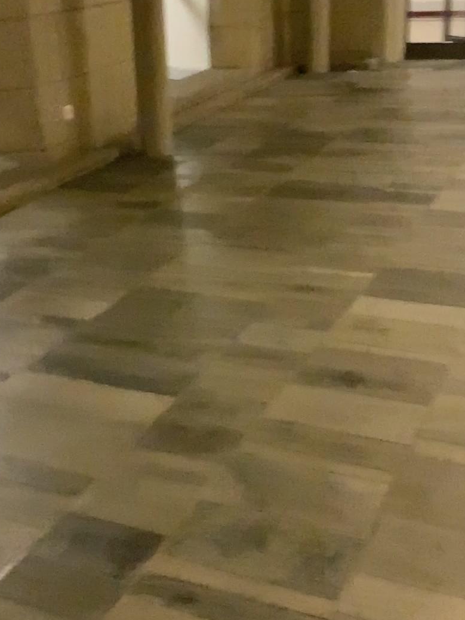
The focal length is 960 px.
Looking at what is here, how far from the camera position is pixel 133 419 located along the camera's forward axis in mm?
2962

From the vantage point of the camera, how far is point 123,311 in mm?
3750

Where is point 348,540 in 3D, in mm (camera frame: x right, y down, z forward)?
(280, 560, 2380)

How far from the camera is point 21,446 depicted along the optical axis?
282 centimetres

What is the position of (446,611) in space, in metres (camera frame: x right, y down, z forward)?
(0.46, 0.65, 2.13)

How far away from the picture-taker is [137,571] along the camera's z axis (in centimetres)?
228

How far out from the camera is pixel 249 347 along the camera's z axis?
11.2ft

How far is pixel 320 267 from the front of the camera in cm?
416

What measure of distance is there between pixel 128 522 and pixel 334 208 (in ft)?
9.12

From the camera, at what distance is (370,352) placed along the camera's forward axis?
3.37 meters

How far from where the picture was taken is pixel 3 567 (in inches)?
90.5

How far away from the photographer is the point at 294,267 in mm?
4162

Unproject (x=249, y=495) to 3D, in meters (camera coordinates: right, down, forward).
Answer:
(0.04, 0.49, 2.57)
